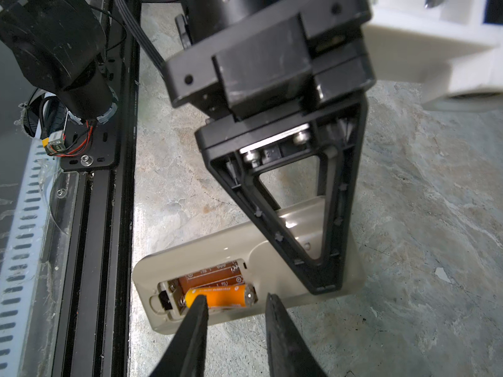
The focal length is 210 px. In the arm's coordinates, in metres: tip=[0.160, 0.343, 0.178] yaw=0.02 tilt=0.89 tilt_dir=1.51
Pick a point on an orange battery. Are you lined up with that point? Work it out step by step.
Orange battery: at (233, 296)
Where the gripper would land if lowered vertically: (229, 303)
Gap right in the image: about 0.002 m
Gap up in the image: about 0.003 m
Image right, in the arm's axes = (cos(yaw), sin(yaw)) = (cos(0.02), sin(0.02)) = (1.000, 0.020)
Image up, in the arm's axes = (-sin(yaw), cos(yaw)) = (-0.020, 1.000)
Move = gap right * image right + gap up * image up = 0.002 * (1.000, 0.020) + 0.003 * (-0.020, 1.000) = (0.002, 0.003) m
Goal = tip + move = (0.160, 0.343) + (0.002, 0.003) = (0.162, 0.346) m
Length of the move = sqrt(0.002^2 + 0.003^2) = 0.004 m
Lined up (within 0.02 m)? 0.004 < 0.02, so yes
